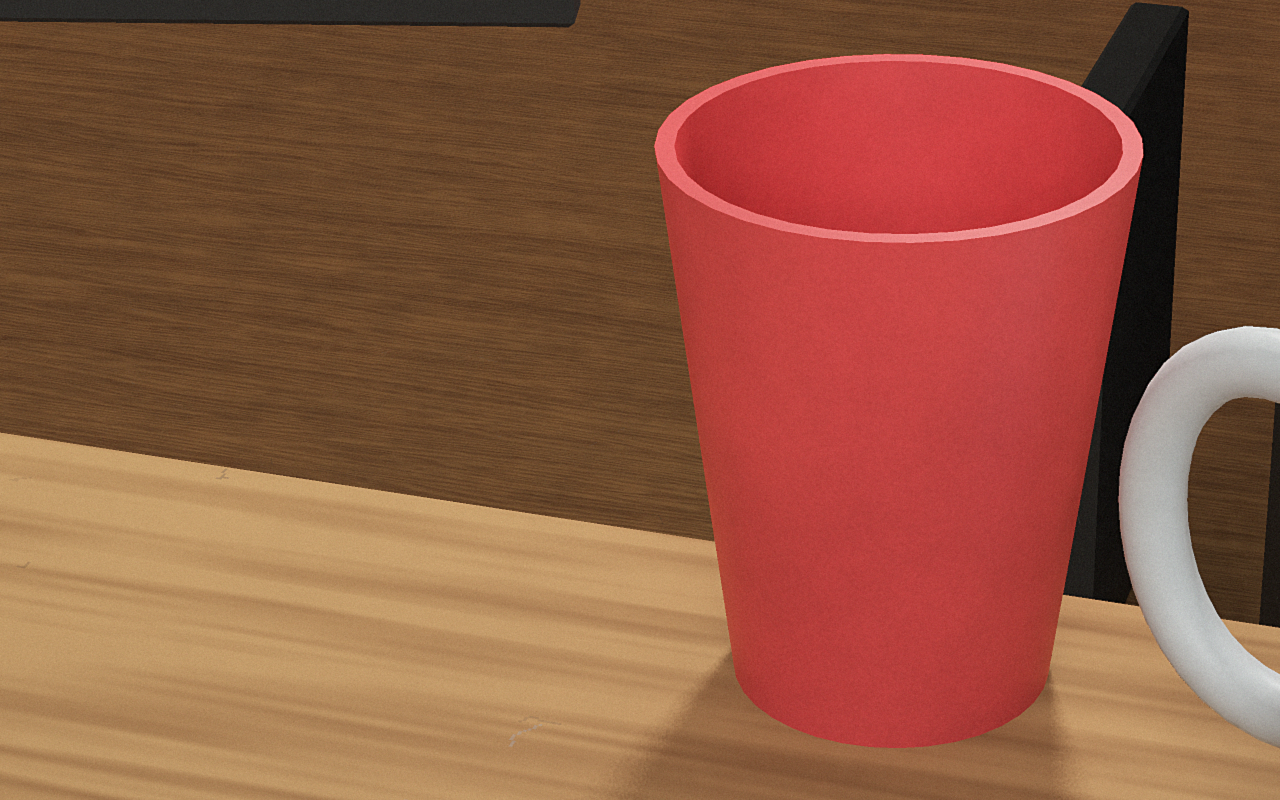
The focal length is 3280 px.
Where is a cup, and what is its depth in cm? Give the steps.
Position in the image: (896, 374)
Opposite edges: (884, 54), (987, 731)
Span in the image = sqrt((987 - 884)**2 + (731 - 54)**2) = 685 px
Physical span ~ 10.9 cm
Distance from the camera = focal length * physical span / span in the image = 3280 * 10.9 / 685 = 52.2 cm
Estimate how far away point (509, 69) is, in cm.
307.5
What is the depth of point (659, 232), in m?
2.736
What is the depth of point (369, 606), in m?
0.558
